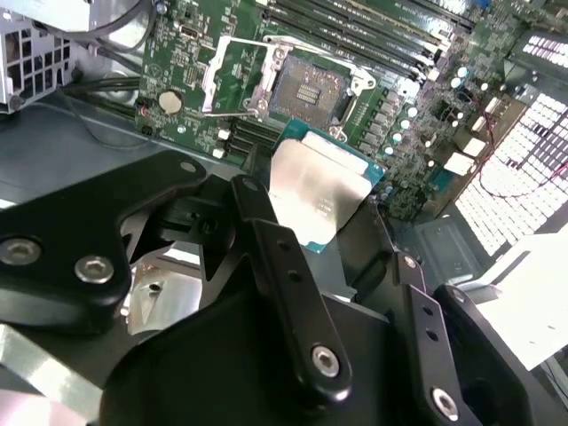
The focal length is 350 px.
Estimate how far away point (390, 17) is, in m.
0.274
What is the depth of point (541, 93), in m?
0.268
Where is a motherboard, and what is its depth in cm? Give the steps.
Position in the image: (389, 77)
Edge pixels: (137, 110), (478, 110)
Size in pixels = 478 - 137 = 341 px
Physical size ≈ 30.5 cm
Depth = focal length · physical size / size in pixels = 350 · 30.5 / 341 = 31.3 cm
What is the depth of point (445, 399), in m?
0.067
